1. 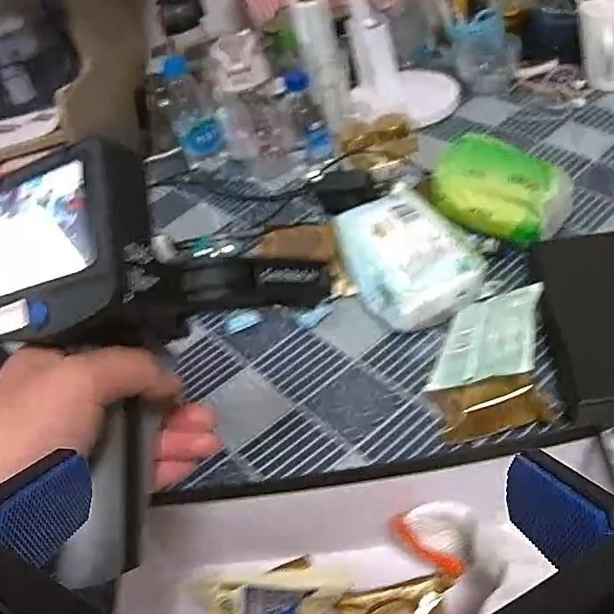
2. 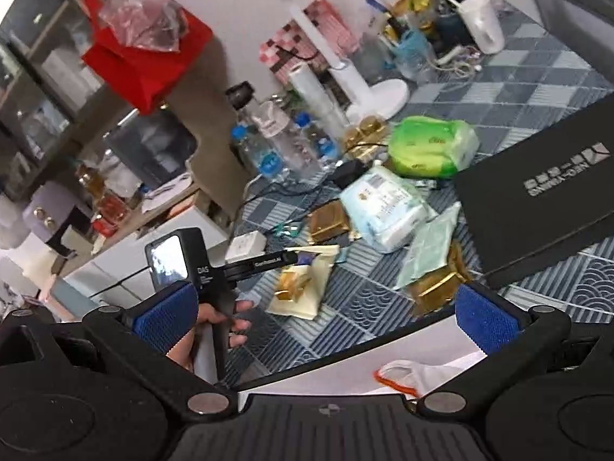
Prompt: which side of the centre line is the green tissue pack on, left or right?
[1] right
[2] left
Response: [1] right

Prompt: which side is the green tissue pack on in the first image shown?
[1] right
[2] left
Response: [1] right

